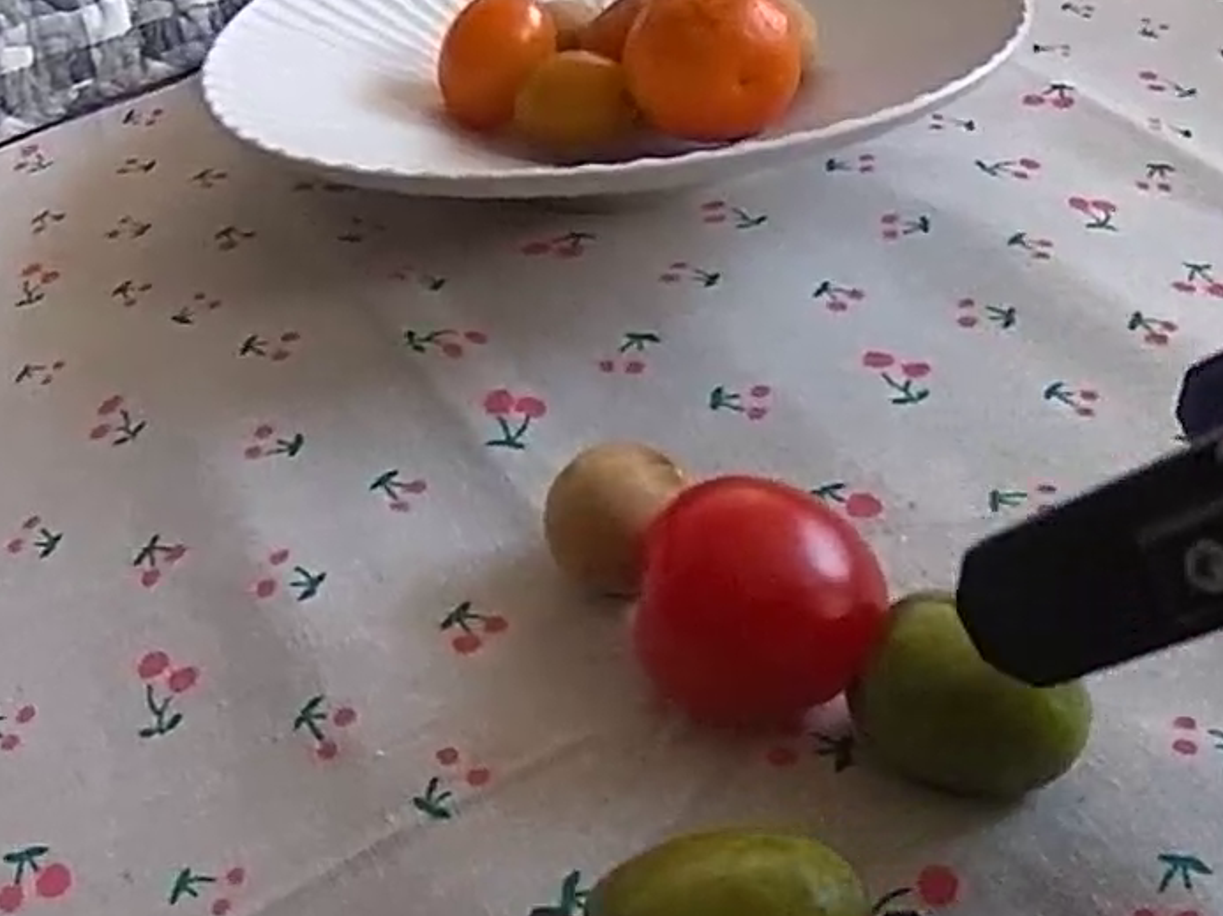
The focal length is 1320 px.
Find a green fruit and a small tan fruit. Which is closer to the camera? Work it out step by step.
Green fruit: pixel (964, 710), depth ≈ 17.7 cm
Small tan fruit: pixel (606, 509), depth ≈ 20.9 cm
Depths: 17.7 < 20.9
Closer: green fruit
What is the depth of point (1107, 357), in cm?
26.1
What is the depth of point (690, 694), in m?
0.192
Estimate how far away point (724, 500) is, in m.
0.194
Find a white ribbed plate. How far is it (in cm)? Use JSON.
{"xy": [323, 55], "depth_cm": 32.4}
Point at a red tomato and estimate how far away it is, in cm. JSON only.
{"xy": [759, 595], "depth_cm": 18.7}
